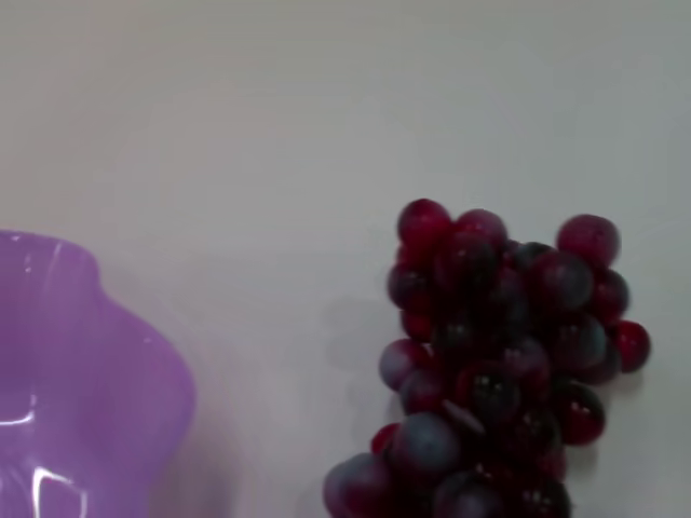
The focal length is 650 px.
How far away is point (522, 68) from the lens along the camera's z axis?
382 millimetres

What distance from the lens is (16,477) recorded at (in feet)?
0.726

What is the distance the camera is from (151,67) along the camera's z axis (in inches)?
16.29

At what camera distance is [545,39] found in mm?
401

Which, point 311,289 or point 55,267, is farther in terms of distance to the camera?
point 311,289

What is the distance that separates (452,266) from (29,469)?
0.160 metres

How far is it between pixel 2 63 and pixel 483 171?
1.058 ft

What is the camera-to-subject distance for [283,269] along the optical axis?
0.940ft

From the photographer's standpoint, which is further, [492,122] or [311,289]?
[492,122]

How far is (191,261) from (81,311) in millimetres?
76

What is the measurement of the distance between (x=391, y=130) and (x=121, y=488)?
22.4 cm

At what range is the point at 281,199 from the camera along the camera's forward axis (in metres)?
0.321

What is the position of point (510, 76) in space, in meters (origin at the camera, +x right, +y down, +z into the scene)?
(0.091, -0.106, 0.378)

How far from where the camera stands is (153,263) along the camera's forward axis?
29.5cm

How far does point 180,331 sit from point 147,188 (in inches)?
3.94

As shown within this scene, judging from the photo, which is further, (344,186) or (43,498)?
(344,186)

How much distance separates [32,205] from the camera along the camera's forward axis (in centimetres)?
32.9

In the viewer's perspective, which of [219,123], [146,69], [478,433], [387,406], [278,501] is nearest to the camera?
[478,433]

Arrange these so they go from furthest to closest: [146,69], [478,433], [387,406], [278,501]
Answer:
[146,69] → [387,406] → [278,501] → [478,433]

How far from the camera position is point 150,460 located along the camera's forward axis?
20.2cm

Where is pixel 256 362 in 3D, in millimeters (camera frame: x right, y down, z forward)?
(-37, 39, 253)

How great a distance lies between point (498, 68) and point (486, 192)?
110 millimetres

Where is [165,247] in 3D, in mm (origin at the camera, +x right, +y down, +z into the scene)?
(-86, -6, 303)
